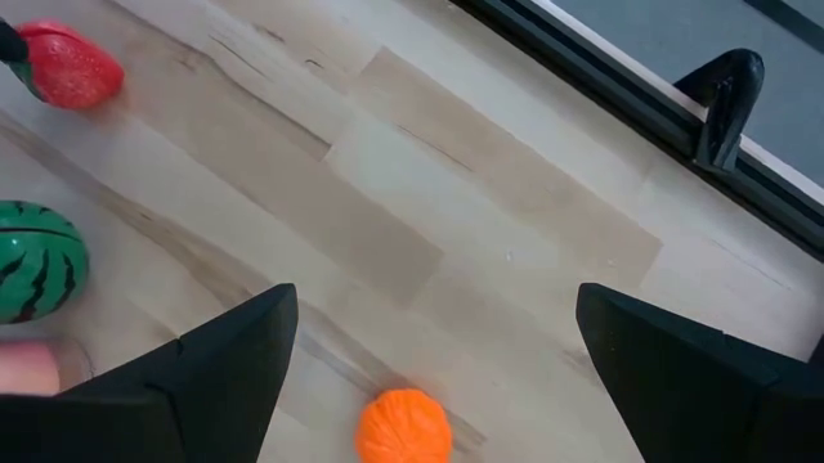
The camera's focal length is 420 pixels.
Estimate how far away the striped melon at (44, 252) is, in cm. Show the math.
Real span: about 5.7 cm
Endpoints: (44, 206), (44, 315)
Span in the image = 315 - 206 = 109 px
Distance = focal length * real span / span in the image = 420 * 5.7 / 109 = 22.0 cm
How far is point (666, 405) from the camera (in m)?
0.080
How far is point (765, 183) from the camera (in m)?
0.259
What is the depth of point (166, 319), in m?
0.246
